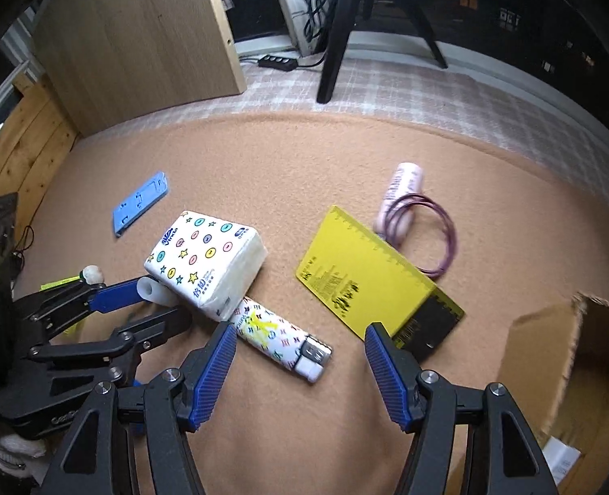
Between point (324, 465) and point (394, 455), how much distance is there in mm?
42

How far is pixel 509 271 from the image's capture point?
0.125 metres

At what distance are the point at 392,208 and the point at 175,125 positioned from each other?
0.970 ft

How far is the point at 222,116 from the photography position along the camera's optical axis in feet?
0.812

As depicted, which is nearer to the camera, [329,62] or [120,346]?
[120,346]

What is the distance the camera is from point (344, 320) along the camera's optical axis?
0.137 meters

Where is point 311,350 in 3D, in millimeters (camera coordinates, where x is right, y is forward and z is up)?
(4, 125, -55)

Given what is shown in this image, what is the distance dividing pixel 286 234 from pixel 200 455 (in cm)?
17.1

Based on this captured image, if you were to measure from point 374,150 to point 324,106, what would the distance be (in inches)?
3.26

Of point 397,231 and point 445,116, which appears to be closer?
point 397,231

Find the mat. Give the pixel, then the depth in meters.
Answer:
(298, 151), 0.197 meters

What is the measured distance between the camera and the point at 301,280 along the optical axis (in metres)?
0.152

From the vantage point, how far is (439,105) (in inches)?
7.80

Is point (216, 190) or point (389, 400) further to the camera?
point (216, 190)

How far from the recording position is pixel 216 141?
0.229m

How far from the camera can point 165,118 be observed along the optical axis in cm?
29.6

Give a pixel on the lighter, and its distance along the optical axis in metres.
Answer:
(281, 338), 0.131 metres

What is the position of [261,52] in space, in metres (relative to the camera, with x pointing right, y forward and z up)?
(-0.066, 0.306, 0.316)

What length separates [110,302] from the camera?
13.7 centimetres
